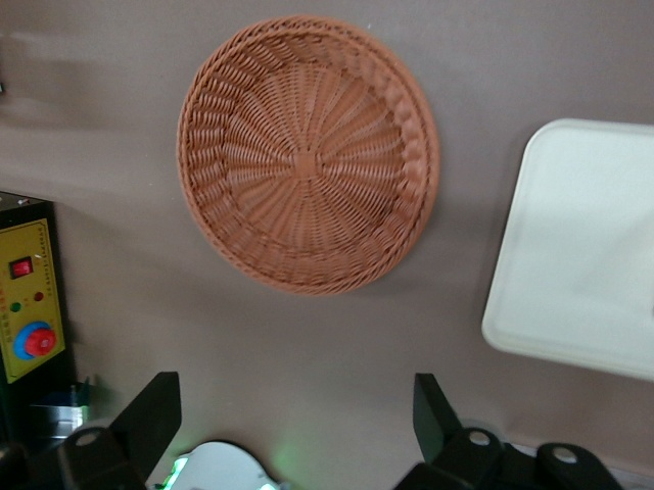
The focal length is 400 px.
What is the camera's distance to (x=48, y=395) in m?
0.647

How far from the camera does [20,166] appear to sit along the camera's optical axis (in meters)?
0.584

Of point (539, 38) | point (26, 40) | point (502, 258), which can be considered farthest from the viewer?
point (26, 40)

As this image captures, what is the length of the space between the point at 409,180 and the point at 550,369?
0.962 feet

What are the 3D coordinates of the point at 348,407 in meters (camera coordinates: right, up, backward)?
(0.028, -0.230, -0.576)

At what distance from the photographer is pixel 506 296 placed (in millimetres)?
465

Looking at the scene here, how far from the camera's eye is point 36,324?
1.946 ft

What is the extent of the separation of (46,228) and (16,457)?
1.971 feet

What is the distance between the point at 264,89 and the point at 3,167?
1.460 ft

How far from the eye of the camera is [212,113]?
1.475 feet

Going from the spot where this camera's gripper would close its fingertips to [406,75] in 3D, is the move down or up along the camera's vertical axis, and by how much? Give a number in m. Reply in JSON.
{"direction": "up", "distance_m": 0.215}

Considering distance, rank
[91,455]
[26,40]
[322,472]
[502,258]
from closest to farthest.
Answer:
[91,455] → [502,258] → [26,40] → [322,472]

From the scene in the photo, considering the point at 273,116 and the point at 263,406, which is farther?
the point at 263,406

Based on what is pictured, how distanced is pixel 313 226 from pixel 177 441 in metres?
0.487

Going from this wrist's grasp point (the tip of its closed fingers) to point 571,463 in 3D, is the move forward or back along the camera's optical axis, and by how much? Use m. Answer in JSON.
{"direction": "back", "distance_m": 0.072}

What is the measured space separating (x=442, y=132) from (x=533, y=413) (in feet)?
1.230

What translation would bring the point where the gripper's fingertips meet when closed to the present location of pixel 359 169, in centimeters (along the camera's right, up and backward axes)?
(4.5, 14.3, -28.4)

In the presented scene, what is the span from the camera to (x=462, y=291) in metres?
0.478

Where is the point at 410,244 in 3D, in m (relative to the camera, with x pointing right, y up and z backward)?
(0.085, 0.006, -0.419)

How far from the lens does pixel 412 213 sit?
413 millimetres

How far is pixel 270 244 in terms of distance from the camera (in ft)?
1.647

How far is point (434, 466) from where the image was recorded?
8.8 cm

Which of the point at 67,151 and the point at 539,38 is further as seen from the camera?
the point at 67,151

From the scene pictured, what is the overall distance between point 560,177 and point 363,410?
0.398 meters

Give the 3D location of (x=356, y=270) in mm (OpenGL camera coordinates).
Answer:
(30, -22, -454)

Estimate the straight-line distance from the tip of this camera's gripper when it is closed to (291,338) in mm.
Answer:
407

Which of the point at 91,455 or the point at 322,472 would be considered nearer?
the point at 91,455
